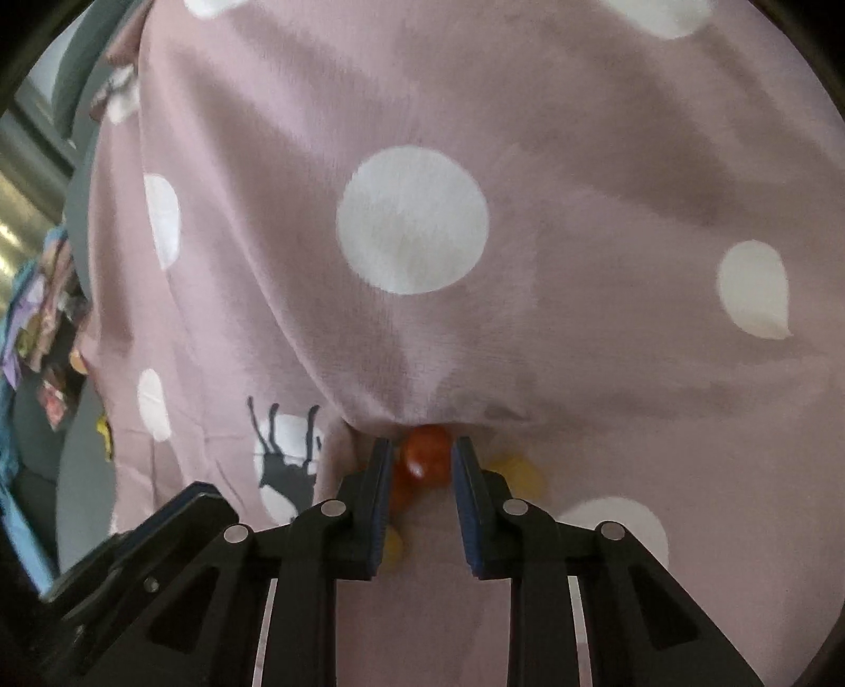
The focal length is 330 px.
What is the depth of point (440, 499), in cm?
14.1
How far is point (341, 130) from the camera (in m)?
0.120
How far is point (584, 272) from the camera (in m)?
0.121
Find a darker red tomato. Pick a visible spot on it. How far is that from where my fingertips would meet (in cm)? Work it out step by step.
Where the fingertips would meet: at (423, 452), depth ≈ 12.9 cm
Darker red tomato: at (426, 449), depth ≈ 13.0 cm
Ahead = object depth - fingertip depth = 13.0 - 12.9 = 0.1 cm
Right of the fingertips ≈ 0.1 cm
Down from the fingertips ≈ -0.1 cm
Total distance = √(ahead² + right² + down²) = √(0.1² + 0.1² + (-0.1)²) = 0.2 cm
